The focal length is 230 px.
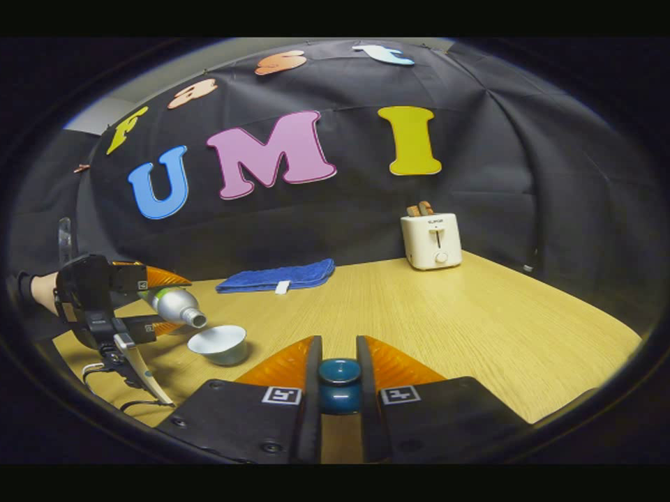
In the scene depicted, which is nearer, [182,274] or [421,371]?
[421,371]

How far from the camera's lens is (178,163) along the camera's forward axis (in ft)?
1.78

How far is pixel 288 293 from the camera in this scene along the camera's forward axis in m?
0.54

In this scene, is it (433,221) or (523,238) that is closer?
(433,221)

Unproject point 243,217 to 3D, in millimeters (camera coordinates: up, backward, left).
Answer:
(122, -647, 288)

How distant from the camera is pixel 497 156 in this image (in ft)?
1.61

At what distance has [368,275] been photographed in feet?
1.93

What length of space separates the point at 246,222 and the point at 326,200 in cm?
26.5

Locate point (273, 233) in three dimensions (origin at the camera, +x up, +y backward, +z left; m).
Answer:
(0.064, -0.671, 0.193)

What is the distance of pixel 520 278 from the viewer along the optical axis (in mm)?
330

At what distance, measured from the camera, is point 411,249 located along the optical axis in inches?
21.19

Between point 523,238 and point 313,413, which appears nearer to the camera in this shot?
point 313,413

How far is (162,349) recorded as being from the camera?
0.27m

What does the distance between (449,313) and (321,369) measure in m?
0.27

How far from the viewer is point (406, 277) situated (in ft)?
1.68

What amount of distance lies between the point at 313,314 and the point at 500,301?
32.9 cm

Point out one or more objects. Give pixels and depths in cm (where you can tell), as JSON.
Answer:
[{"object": "tilted bottle", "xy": [174, 306]}, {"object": "cream toaster", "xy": [431, 240], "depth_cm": 47.9}, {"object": "folded blue towel", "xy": [276, 277], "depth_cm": 64.7}, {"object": "teacup lid", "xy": [339, 386], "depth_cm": 8.5}]

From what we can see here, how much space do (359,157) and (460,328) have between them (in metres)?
0.53
